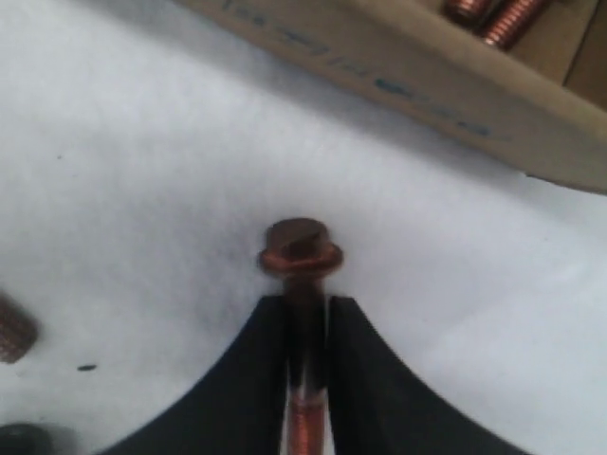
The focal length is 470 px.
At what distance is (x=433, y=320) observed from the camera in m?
0.14

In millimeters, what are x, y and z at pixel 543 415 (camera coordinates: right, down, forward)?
(80, 70, 158)

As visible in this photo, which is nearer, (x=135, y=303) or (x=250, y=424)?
(x=250, y=424)

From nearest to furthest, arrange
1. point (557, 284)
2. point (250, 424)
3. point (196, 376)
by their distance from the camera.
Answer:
point (250, 424) → point (196, 376) → point (557, 284)

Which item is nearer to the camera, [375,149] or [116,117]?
[116,117]

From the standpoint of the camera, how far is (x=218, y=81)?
10.5cm

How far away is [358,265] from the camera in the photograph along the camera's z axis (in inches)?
4.94

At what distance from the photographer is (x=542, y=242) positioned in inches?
5.69

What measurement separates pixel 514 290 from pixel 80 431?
4.90 inches

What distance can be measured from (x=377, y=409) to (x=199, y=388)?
2.8 cm

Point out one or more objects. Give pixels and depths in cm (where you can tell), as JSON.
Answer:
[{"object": "rusty bolt", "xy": [302, 248], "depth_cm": 10.4}, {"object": "cardboard box", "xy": [408, 80]}, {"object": "white-covered tabletop", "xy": [134, 171], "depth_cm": 10.2}]

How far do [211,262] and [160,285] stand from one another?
13 mm

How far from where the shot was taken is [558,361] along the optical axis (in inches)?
6.14

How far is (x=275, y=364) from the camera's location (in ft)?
0.29

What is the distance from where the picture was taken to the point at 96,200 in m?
0.10

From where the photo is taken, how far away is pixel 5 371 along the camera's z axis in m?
0.10

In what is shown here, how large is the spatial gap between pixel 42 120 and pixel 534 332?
0.488 ft

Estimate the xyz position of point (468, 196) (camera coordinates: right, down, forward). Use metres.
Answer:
(0.046, -0.003, 0.133)
